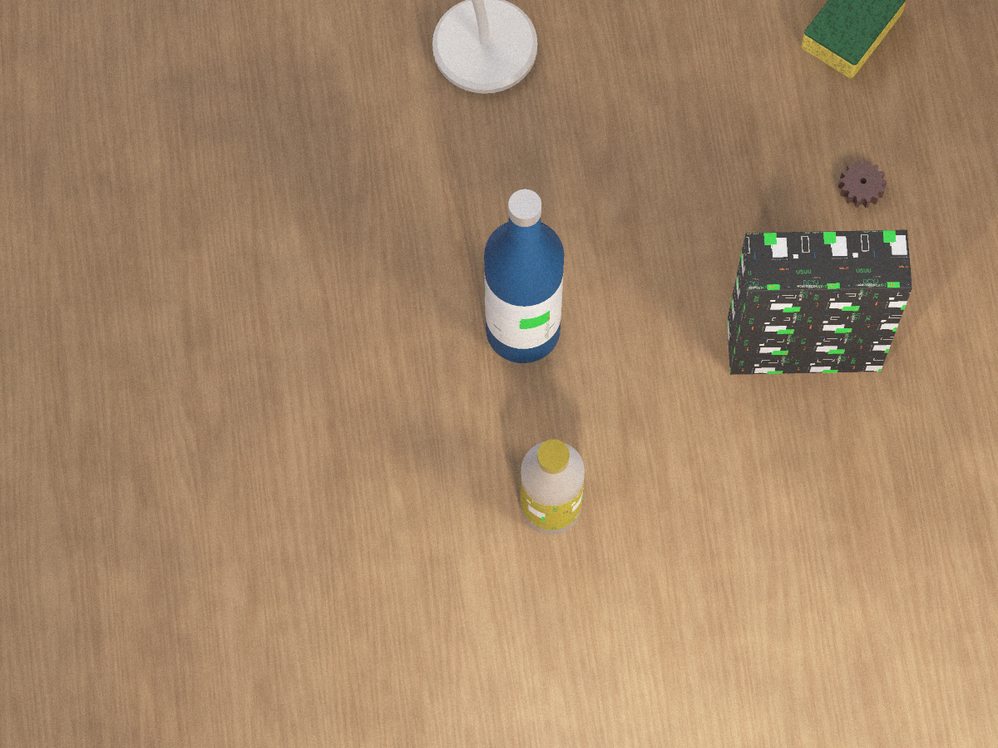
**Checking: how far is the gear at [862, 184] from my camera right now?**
About 2.65 m from the camera.

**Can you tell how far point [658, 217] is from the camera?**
2.66 m, roughly.

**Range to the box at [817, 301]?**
About 2.42 m.

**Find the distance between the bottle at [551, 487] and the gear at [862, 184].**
About 0.50 m apart.

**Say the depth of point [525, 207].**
Close to 2.33 m.

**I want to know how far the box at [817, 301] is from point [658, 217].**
Somewhere around 0.29 m.

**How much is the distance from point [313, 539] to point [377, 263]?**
About 0.30 m.

